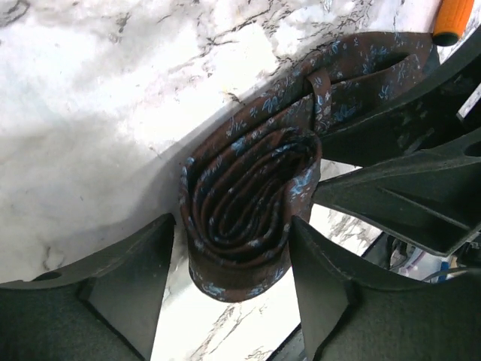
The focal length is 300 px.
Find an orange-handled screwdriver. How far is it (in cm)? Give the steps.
Pixel: (455, 11)
Edges: (438, 16), (465, 26)
Size in the image = √((465 - 438)² + (26 - 16)²) = 29 px
Actual size ≈ 2.7 cm
Distance from the camera = focal length × actual size / size in the image = 300 × 2.7 / 29 = 27.9 cm
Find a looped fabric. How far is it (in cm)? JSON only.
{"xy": [251, 177], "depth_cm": 15.5}
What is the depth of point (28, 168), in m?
0.105
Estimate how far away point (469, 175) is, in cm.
14.3
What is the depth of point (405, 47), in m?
0.235
